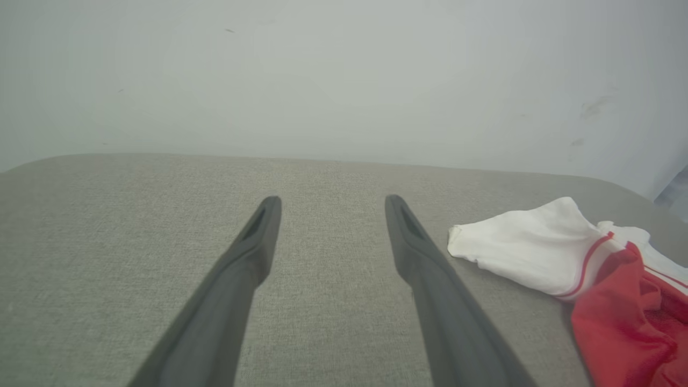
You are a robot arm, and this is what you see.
From the lens, the outstretched sleeve near x=526, y=249 is about 10 inches away.
The distance between the lens and the spot at pixel x=99, y=350 is 6 inches.
The range from the camera to the spot at pixel x=349, y=316 is 8 inches.
Between the outstretched sleeve near x=526, y=249 and the spot at pixel x=504, y=58, the distance is 18 inches.
Along the optical axis, the spot at pixel x=366, y=242 is offset behind the spot at pixel x=404, y=336 by 3 inches.
